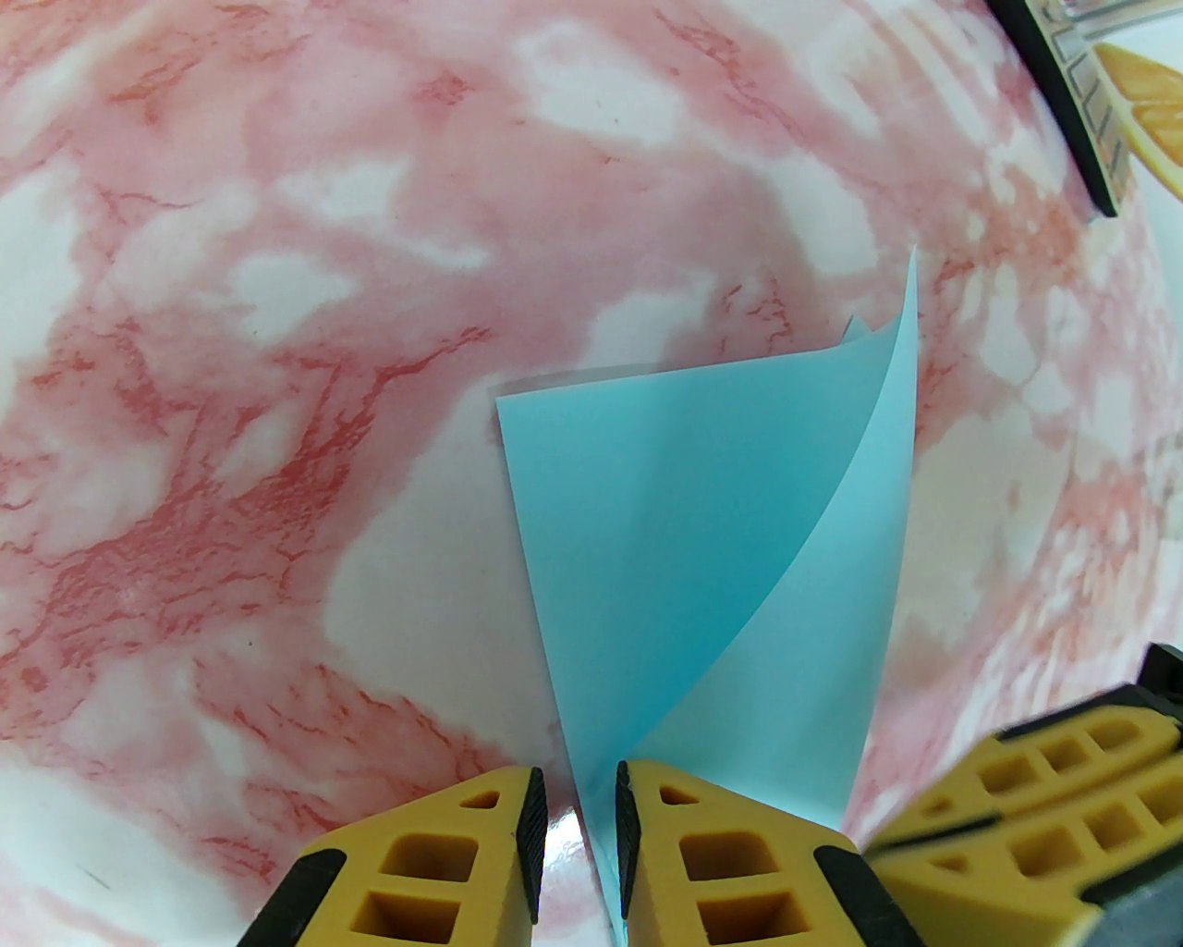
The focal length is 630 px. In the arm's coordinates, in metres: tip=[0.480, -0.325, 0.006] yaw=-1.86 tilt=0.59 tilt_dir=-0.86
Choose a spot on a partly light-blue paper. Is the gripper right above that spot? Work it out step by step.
Partly light-blue paper: pixel (713, 521)
Spot straight below the gripper: (536, 761)
Offset right in the image ≈ 0.031 m
Offset up in the image ≈ 0.039 m
Image right, in the arm's axes = (cos(yaw), sin(yaw)) = (cos(-1.86), sin(-1.86)) = (-0.285, -0.958)
Image up, in the arm's axes = (-sin(yaw), cos(yaw)) = (0.958, -0.285)
Move = offset right * image right + offset up * image up = 0.031 * (-0.285, -0.958) + 0.039 * (0.958, -0.285) = (0.029, -0.041) m
Target = tip + move = (0.480, -0.325) + (0.029, -0.041) = (0.509, -0.366) m
Distance to move = sqrt(0.029^2 + (-0.041)^2) = 0.050 m
Lined up (within 0.02 m)? 0.050 >= 0.02, so no
